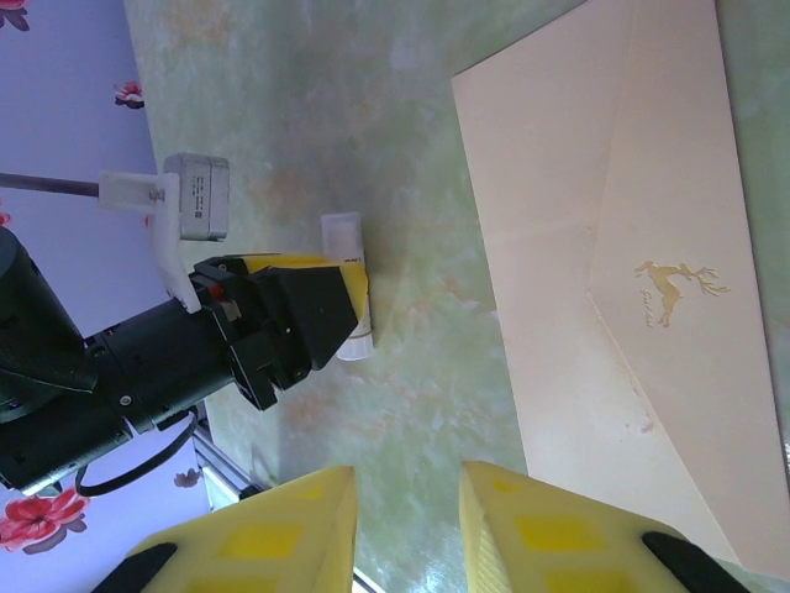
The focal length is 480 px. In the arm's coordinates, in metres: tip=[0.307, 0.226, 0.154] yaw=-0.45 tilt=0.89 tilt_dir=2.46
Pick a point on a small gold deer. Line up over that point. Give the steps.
Small gold deer: pixel (659, 274)
Where the gripper would land: (687, 329)
Error right in the picture ≈ -0.011 m
Error up in the picture ≈ 0.019 m
Picture right, in the arm's axes = (cos(yaw), sin(yaw)) = (cos(-0.45), sin(-0.45)) = (0.900, -0.435)
Picture up, in the arm's axes = (-sin(yaw), cos(yaw)) = (0.435, 0.900)
Move = error right × picture right + error up × picture up = -0.011 × (0.900, -0.435) + 0.019 × (0.435, 0.900) = (-0.002, 0.022) m
New position = tip + move = (0.307, 0.226) + (-0.002, 0.022) = (0.305, 0.248) m
Length of the move = √((-0.002)² + 0.022²) = 0.022 m
Already lined up (within 0.02 m)? 0.022 ≥ 0.02, so no
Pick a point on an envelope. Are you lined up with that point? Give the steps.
Envelope: pixel (596, 124)
Where the gripper would land: (687, 329)
Error right in the picture ≈ -0.041 m
Error up in the picture ≈ 0.075 m
Picture right, in the arm's axes = (cos(yaw), sin(yaw)) = (cos(-0.45), sin(-0.45)) = (0.900, -0.435)
Picture up, in the arm's axes = (-sin(yaw), cos(yaw)) = (0.435, 0.900)
Move = error right × picture right + error up × picture up = -0.041 × (0.900, -0.435) + 0.075 × (0.435, 0.900) = (-0.004, 0.085) m
New position = tip + move = (0.307, 0.226) + (-0.004, 0.085) = (0.303, 0.311) m
Length of the move = √((-0.004)² + 0.085²) = 0.085 m
Lined up (within 0.02 m)? 0.085 ≥ 0.02, so no
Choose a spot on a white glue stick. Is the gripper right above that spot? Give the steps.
White glue stick: pixel (341, 229)
Where the gripper would land: (687, 329)
Error right in the picture ≈ -0.205 m
Error up in the picture ≈ 0.023 m
Picture right, in the arm's axes = (cos(yaw), sin(yaw)) = (cos(-0.45), sin(-0.45)) = (0.900, -0.435)
Picture up, in the arm's axes = (-sin(yaw), cos(yaw)) = (0.435, 0.900)
Move = error right × picture right + error up × picture up = -0.205 × (0.900, -0.435) + 0.023 × (0.435, 0.900) = (-0.174, 0.110) m
New position = tip + move = (0.307, 0.226) + (-0.174, 0.110) = (0.133, 0.336) m
Length of the move = √((-0.174)² + 0.110²) = 0.206 m
Lined up (within 0.02 m)? 0.206 ≥ 0.02, so no
